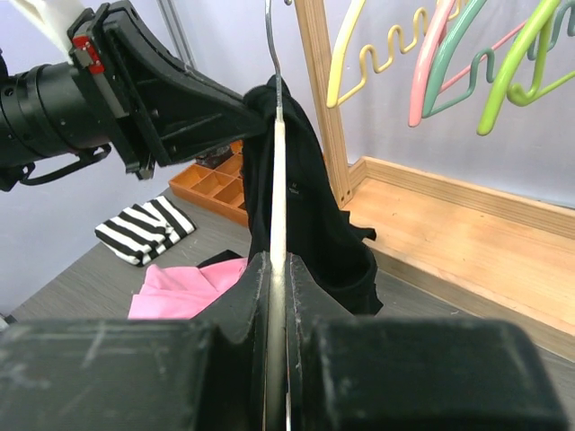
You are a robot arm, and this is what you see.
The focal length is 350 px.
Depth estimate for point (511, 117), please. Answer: Approximately 62.9 centimeters.
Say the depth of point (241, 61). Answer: Approximately 89.3 centimeters.
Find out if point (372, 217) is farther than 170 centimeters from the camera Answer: Nope.
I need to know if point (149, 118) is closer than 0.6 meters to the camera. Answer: Yep.
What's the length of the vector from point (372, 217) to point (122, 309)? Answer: Approximately 52.3 centimeters.
